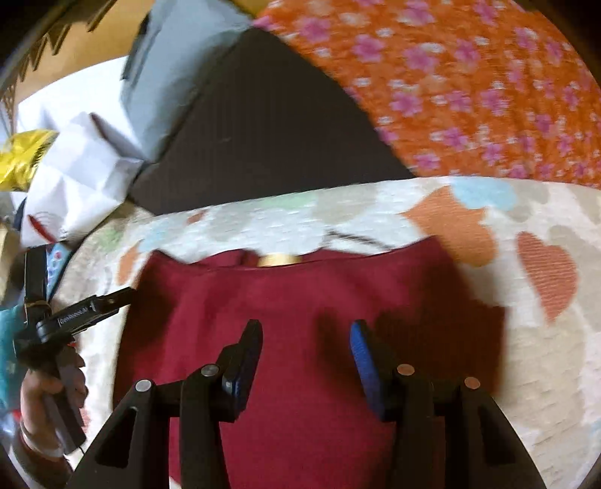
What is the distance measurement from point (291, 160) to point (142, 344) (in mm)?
305

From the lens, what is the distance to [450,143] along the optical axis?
0.21m

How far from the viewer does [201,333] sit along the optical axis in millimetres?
206

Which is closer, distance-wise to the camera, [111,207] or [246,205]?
[246,205]

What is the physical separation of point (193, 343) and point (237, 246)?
14.4cm

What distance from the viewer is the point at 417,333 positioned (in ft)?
0.50

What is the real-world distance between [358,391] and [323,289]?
0.296ft

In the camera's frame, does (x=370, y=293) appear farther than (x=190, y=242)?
No

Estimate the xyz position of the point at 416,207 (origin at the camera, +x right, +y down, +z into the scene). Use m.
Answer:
(0.135, -0.070, 0.243)

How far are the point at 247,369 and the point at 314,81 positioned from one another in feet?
0.90

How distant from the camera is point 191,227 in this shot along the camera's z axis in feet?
1.25

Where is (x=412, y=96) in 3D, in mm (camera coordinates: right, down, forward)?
(121, -185, 179)

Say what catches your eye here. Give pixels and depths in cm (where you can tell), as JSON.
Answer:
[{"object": "tan label", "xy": [278, 260]}, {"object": "garment", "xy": [301, 301], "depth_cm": 19.8}]

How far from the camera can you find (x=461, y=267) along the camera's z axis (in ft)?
0.60

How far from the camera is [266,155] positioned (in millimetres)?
300

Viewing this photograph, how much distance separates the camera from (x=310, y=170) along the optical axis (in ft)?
0.98

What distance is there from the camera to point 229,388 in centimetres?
7.1

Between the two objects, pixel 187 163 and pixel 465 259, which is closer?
pixel 465 259
